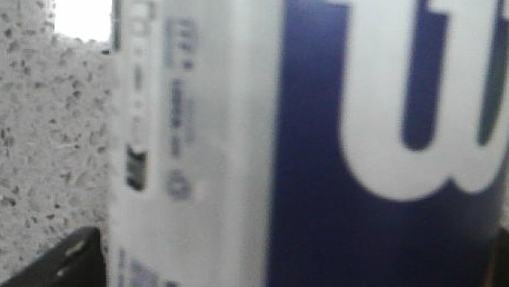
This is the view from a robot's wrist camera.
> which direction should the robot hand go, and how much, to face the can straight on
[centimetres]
Needs 0.1 centimetres to the right and 4.4 centimetres up to point at the can.
